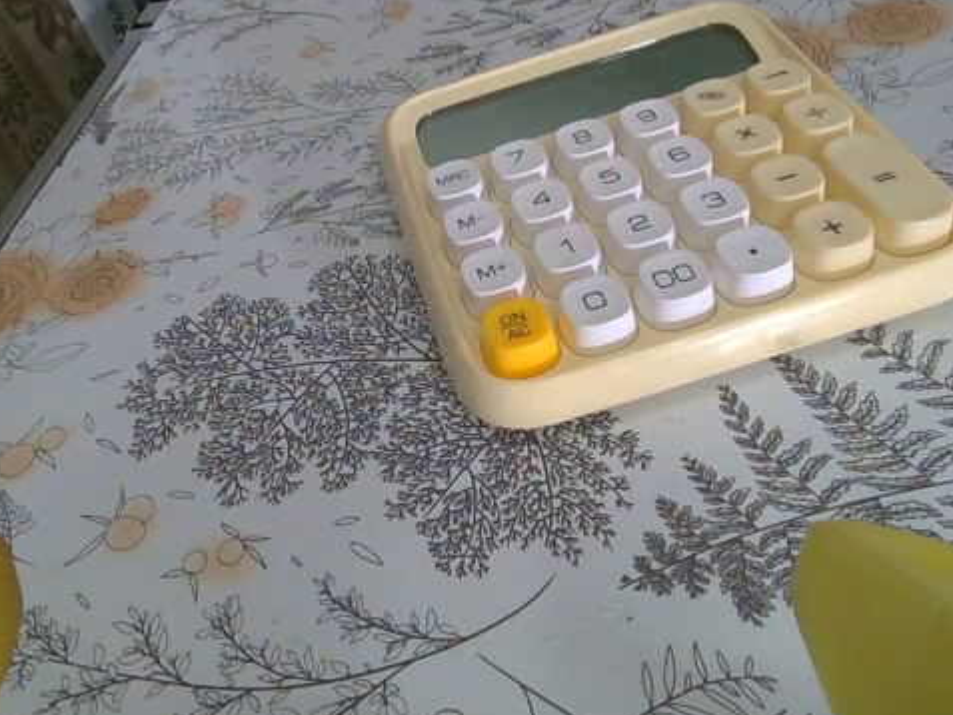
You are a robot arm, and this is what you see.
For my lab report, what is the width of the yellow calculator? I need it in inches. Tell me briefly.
Somewhere near 4.9 in.
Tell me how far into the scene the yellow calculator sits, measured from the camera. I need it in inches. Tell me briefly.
7.5 in from the camera.
